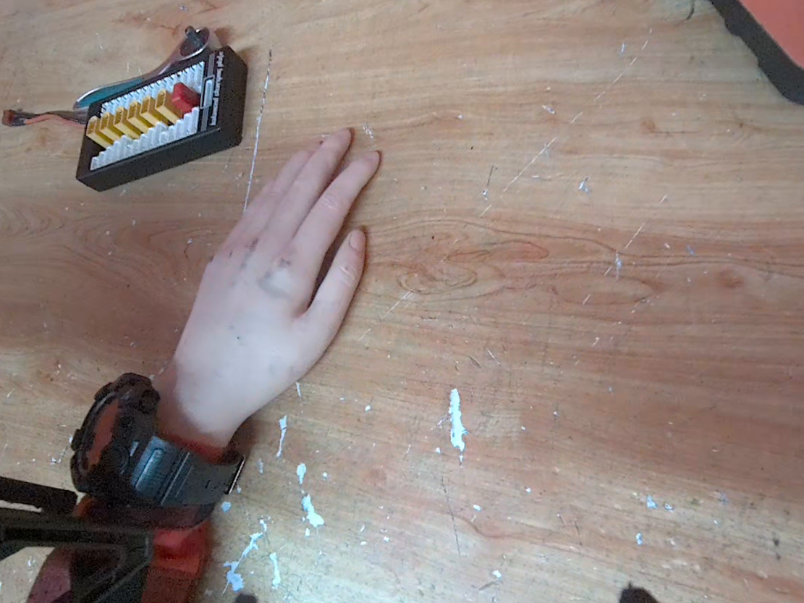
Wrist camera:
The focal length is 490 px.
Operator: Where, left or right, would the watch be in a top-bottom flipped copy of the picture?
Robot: Left.
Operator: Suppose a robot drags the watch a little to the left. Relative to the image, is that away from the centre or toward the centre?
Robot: Away from the centre.
